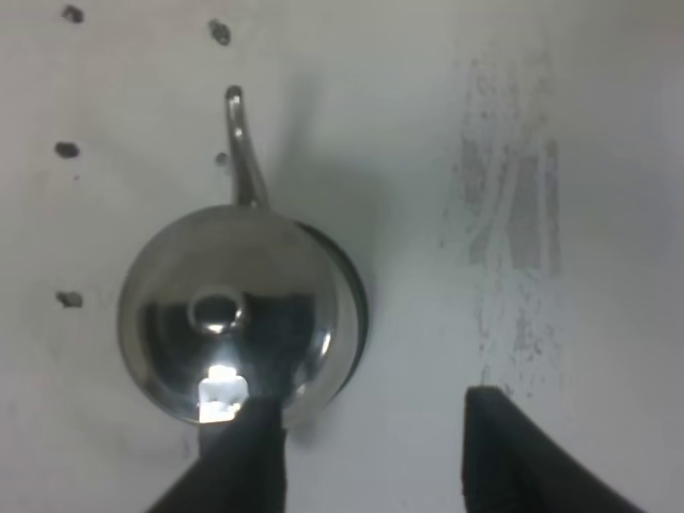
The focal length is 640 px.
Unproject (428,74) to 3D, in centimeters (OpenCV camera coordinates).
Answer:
(4.3, -9.1, 31.6)

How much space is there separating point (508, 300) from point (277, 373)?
5.37 inches

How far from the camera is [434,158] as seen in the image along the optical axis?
31.0 centimetres

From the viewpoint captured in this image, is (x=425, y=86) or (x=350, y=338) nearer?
(x=350, y=338)

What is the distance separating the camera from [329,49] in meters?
0.32

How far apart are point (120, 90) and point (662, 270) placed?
271 mm

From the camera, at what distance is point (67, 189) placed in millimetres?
314

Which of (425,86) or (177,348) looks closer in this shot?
(177,348)

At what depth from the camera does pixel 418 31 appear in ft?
1.05

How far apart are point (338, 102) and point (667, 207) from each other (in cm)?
16.2

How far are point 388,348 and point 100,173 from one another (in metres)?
0.16

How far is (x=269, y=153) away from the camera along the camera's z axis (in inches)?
12.32

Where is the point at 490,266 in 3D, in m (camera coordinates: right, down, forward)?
(0.070, 0.003, 0.300)

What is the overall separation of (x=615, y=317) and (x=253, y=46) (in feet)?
0.70

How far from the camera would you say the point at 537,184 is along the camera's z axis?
0.30 m

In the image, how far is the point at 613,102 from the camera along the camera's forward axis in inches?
12.21

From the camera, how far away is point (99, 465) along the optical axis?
0.29 meters

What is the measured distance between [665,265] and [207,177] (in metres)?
0.22

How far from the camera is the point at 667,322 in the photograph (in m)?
0.29

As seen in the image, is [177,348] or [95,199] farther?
[95,199]

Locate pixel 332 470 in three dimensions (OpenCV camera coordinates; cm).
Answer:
(-0.3, 9.4, 28.9)
